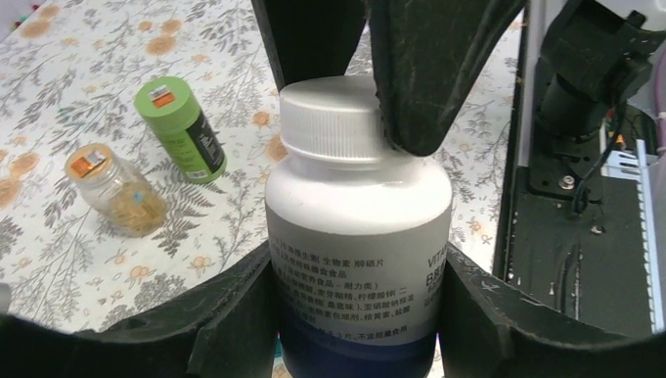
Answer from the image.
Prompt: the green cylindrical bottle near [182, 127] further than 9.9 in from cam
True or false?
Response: True.

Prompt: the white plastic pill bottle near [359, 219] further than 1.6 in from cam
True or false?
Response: True.

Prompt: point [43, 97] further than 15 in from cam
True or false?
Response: True.

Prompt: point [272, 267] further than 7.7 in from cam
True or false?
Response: False.

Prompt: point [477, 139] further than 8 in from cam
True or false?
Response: True.

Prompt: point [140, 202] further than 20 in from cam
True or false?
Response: False.

